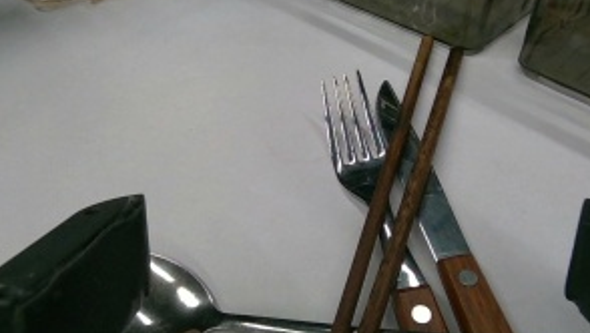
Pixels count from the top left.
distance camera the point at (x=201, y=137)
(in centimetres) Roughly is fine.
Approximately 22 cm.
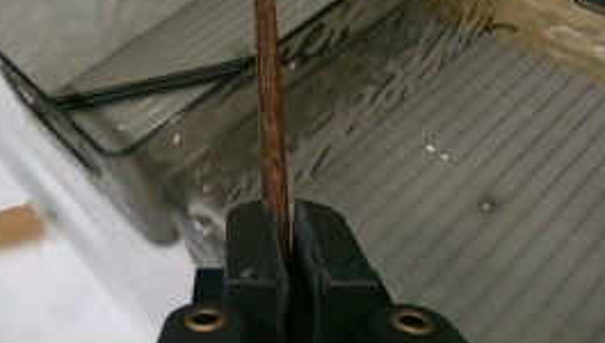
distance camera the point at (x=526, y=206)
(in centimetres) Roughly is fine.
Approximately 26 cm.
